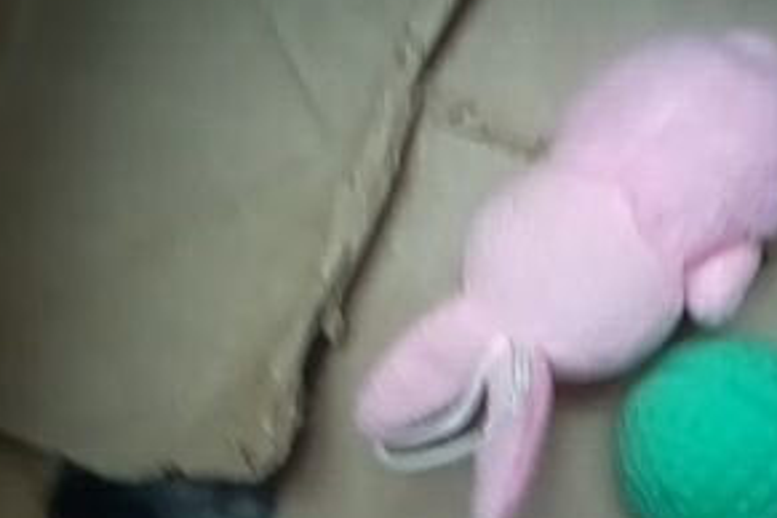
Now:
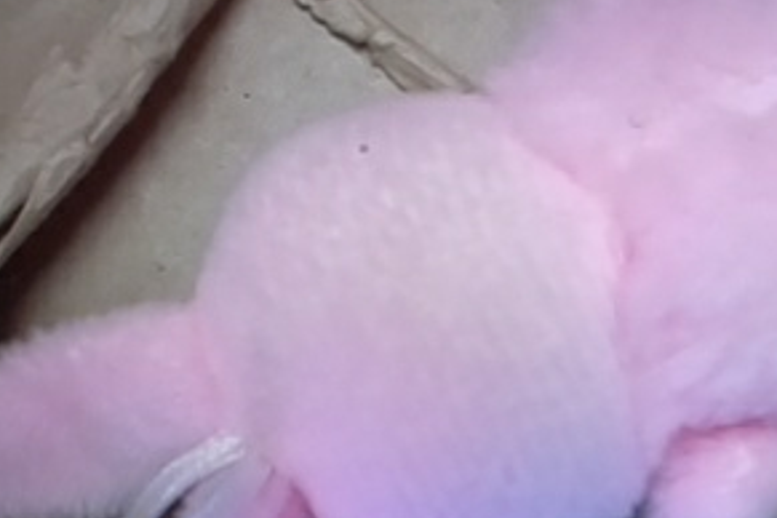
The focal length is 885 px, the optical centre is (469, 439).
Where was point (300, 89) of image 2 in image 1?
[459, 166]
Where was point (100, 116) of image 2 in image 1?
[368, 206]
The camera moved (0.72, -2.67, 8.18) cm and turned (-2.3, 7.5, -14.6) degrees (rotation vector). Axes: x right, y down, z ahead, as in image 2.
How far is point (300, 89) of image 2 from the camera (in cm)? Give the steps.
In image 1: (459, 166)
Lens distortion: small
With the camera's turn undone = (459, 166) rotated by (2.3, -7.5, 14.6) degrees = (418, 117)
Parallax in x = 418 - 300 = 118 px
Pixels from centre = 418 - 469 = -51 px
Depth = (focal length · move right - pixels from centre · move ahead) / parallax = (885 · 0.72 - (-51) · 8.18) / 118 = (637.2 - (-417.18)) / 118 = 1054.38 / 118 = 8.9 cm
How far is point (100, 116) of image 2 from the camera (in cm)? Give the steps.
In image 1: (368, 206)
Lens distortion: too large to triangulate
Depth by eye ≈ 8.4 cm
